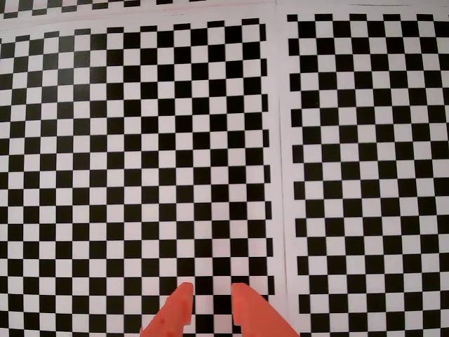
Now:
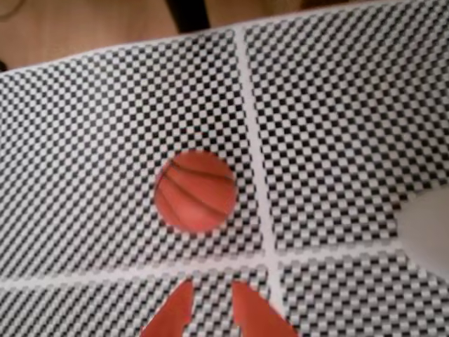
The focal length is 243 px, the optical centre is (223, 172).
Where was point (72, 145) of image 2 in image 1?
out of view
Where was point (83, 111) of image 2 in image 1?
out of view
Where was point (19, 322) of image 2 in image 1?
out of view
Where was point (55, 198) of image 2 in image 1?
out of view
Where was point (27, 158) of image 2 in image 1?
out of view
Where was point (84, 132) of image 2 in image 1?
out of view
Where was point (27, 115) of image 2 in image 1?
out of view
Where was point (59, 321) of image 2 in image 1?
out of view
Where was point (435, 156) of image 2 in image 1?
out of view
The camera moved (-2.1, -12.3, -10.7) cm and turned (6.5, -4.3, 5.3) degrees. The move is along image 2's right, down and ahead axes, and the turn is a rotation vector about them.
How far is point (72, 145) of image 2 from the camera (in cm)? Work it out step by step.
In image 1: out of view, so can't triangulate
Depth by eye ≈ 22.7 cm
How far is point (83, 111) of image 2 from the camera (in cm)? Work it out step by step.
In image 1: out of view, so can't triangulate
Depth by eye ≈ 23.1 cm
